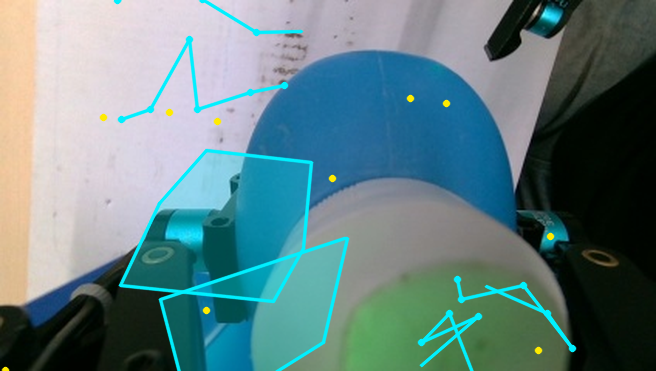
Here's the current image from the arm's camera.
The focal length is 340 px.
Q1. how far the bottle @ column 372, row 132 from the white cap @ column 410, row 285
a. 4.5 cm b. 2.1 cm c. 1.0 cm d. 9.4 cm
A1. a

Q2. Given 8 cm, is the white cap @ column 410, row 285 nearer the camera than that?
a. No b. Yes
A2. b

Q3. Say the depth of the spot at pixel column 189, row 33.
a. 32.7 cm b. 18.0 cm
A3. a

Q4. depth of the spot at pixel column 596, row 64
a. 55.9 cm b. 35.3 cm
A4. b

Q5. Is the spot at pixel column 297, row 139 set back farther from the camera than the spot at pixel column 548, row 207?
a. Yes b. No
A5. b

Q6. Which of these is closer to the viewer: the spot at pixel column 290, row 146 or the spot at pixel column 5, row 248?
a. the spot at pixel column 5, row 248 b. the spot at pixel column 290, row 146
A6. b

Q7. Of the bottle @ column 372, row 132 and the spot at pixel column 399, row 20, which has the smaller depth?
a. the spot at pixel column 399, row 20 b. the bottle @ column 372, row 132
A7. b

